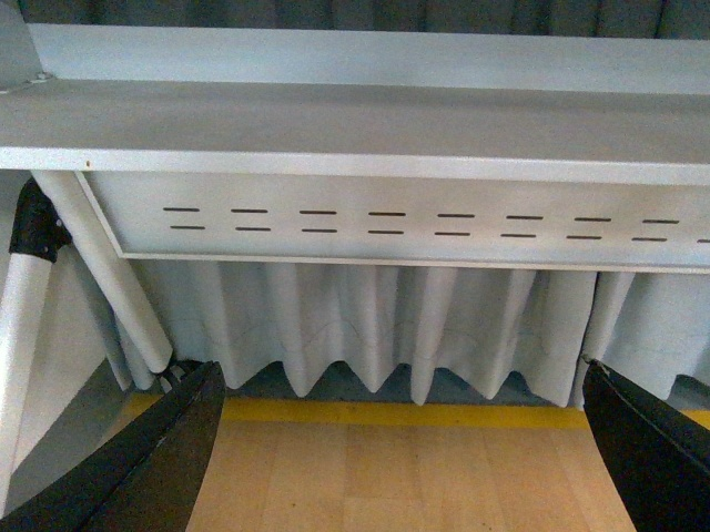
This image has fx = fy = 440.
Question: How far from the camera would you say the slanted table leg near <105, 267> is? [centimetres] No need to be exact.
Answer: The slanted table leg near <105, 267> is at a depth of 55 cm.

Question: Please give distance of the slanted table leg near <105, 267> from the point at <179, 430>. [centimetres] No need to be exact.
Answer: The vector from the slanted table leg near <105, 267> to the point at <179, 430> has a length of 55 cm.

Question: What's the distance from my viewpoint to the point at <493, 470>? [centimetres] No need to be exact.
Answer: The point at <493, 470> lies at roughly 72 cm from the camera.

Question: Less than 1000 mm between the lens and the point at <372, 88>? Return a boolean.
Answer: true

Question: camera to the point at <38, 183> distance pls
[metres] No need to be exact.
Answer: The distance from the camera to the point at <38, 183> is 0.45 m.

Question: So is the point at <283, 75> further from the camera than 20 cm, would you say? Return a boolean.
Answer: true

